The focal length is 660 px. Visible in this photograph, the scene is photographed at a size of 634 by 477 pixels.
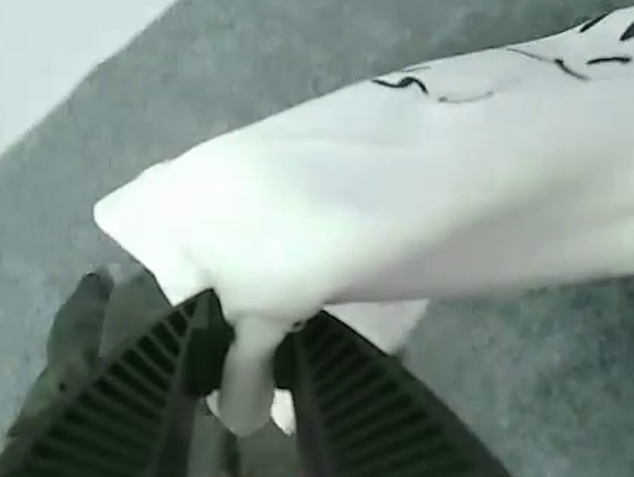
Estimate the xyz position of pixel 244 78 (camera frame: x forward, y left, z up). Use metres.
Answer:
(0.417, 0.046, 0.103)

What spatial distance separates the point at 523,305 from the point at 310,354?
0.231 m

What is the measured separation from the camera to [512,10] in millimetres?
357

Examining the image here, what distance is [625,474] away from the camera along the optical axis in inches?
11.49

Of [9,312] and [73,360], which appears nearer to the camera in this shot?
[73,360]

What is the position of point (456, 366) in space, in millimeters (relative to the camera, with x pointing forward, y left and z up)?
(328, -67, -61)

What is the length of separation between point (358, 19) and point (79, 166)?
21.8 cm

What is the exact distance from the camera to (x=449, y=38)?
1.206ft

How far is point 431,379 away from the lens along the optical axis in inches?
12.98

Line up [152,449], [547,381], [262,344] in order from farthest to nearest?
[547,381], [262,344], [152,449]

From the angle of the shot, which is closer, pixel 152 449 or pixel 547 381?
pixel 152 449

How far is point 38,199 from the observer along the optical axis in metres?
0.463

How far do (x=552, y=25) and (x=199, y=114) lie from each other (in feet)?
0.711

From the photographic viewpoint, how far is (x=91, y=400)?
0.320 ft

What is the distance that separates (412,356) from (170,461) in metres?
0.254

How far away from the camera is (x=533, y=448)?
0.307 m

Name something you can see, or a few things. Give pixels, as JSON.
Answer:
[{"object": "white shirt", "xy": [446, 193]}]

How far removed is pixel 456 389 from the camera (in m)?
0.325
